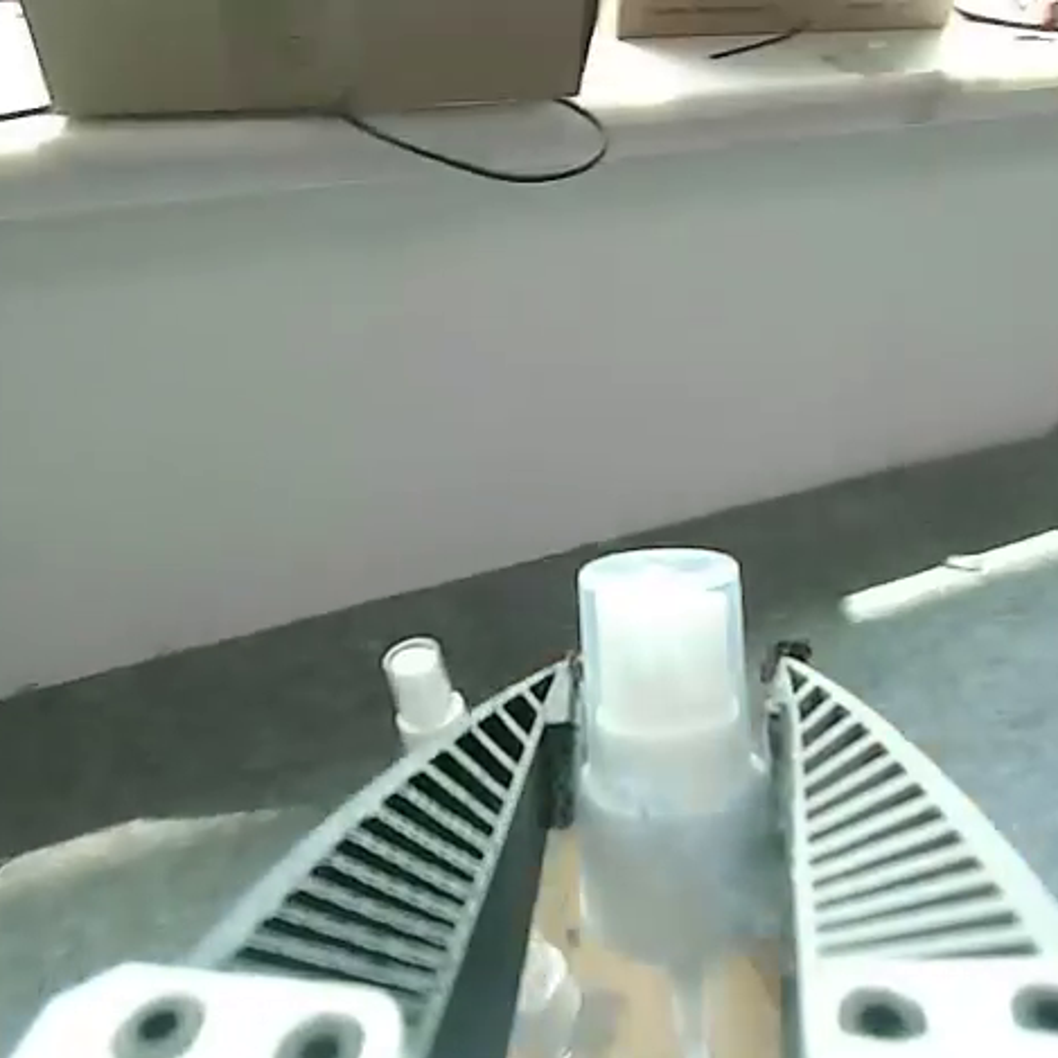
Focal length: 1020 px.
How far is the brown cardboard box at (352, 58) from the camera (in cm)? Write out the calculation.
Real size: about 17.3 cm
Edges: (41, 58), (583, 58)
Size in the image = 583 - 41 = 542 px
Depth = focal length * real size / size in the image = 1020 * 17.3 / 542 = 32.6 cm
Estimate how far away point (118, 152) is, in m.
0.339
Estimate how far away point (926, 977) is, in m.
0.077
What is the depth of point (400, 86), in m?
0.350
